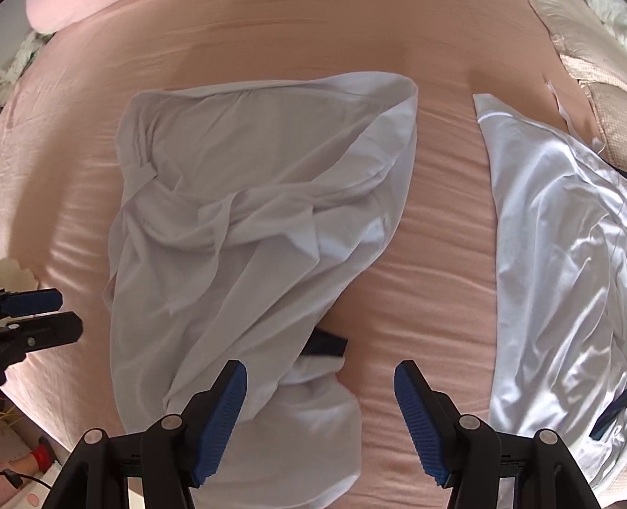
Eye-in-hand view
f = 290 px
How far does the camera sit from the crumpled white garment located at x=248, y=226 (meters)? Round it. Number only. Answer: 0.20
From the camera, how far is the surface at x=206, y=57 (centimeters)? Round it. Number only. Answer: 29
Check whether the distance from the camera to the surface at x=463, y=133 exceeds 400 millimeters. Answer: No.
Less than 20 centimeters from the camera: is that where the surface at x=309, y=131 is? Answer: No.
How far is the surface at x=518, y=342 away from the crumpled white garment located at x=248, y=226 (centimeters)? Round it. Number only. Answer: 24
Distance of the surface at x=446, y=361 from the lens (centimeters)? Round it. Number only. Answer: 20
